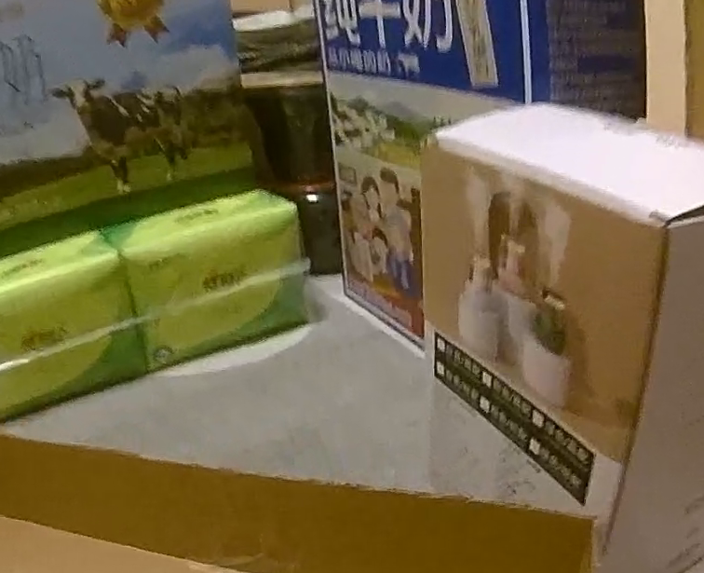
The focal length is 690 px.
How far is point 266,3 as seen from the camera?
67.09 inches

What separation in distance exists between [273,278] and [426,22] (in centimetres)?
21.8

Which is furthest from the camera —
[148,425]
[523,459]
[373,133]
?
[373,133]

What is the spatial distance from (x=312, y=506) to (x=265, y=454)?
0.410 feet

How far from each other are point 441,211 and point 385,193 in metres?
0.19

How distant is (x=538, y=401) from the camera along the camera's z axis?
0.867ft

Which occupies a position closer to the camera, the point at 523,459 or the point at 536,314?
the point at 536,314

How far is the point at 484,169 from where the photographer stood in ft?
0.86

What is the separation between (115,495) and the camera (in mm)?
302

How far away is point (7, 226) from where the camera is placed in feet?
1.49

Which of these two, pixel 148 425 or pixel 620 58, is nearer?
pixel 620 58

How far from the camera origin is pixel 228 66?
0.50 meters

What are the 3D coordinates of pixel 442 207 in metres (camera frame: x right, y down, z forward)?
(0.039, -0.034, 0.296)

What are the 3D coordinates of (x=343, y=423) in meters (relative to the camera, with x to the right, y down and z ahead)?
(-0.005, 0.083, 0.418)

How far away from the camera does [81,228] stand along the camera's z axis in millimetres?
483

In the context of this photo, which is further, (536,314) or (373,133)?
(373,133)

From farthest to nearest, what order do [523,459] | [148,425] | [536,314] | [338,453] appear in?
[148,425], [338,453], [523,459], [536,314]

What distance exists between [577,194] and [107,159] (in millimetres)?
360

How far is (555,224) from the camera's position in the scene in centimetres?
23.5

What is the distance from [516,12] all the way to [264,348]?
29.9 cm

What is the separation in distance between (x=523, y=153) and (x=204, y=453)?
0.25 meters

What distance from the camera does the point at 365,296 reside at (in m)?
0.55

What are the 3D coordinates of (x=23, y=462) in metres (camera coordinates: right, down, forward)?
(-0.162, 0.084, 0.310)
